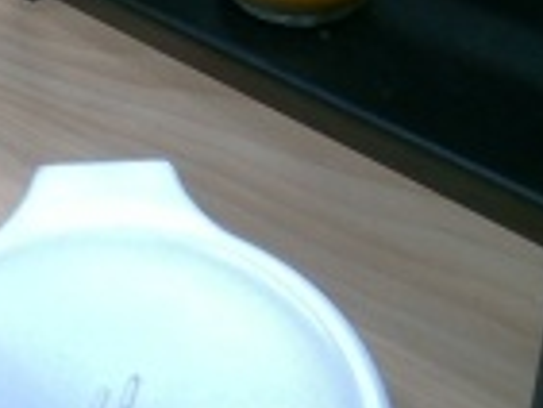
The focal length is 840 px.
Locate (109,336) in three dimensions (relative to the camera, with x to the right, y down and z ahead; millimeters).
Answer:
(-18, 15, 92)

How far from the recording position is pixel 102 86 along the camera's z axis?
1.095 ft

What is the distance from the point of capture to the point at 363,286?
0.273 meters

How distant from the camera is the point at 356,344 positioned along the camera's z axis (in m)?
0.094

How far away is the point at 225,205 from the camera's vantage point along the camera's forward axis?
11.48 inches

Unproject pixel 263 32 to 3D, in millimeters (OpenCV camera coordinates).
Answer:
(-5, -68, 343)

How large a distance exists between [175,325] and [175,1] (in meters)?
0.281

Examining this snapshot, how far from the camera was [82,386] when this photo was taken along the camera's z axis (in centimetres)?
8.7

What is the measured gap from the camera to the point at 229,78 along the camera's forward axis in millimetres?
336

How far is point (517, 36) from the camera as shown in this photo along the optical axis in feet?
1.162

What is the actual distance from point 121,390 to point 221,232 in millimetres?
26

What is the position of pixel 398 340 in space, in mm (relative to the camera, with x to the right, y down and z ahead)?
(36, 40, 259)

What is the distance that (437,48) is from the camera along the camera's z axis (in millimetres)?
344

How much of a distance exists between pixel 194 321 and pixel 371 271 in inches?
7.39

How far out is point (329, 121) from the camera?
31.8 cm

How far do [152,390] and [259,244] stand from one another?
0.635 ft
